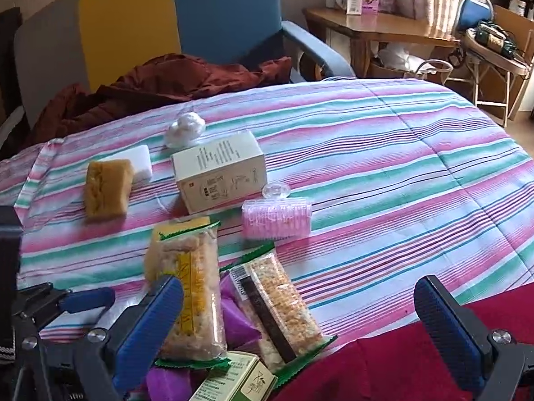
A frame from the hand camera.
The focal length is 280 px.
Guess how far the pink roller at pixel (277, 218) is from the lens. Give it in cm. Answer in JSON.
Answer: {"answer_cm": 25}
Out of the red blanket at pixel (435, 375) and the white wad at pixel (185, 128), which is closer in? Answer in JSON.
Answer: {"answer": "red blanket"}
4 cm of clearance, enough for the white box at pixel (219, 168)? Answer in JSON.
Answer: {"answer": false}
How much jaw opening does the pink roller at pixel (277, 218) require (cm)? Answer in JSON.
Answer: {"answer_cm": 4}
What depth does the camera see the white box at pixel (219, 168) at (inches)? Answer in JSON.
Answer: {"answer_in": 11}
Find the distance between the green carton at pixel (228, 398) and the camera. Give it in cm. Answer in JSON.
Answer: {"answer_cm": 13}
